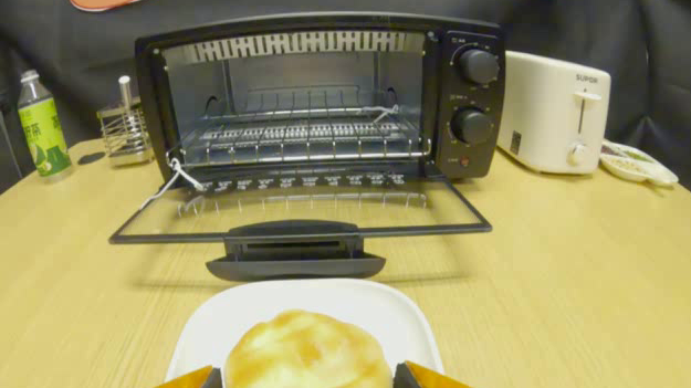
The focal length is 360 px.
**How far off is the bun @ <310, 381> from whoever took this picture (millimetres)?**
122 millimetres

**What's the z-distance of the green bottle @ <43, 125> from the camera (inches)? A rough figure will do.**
15 inches

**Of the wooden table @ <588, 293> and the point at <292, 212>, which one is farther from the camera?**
the point at <292, 212>

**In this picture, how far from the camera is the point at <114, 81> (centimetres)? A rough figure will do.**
61 centimetres

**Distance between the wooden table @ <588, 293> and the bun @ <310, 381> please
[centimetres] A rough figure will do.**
22 centimetres

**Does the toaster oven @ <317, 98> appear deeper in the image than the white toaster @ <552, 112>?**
yes

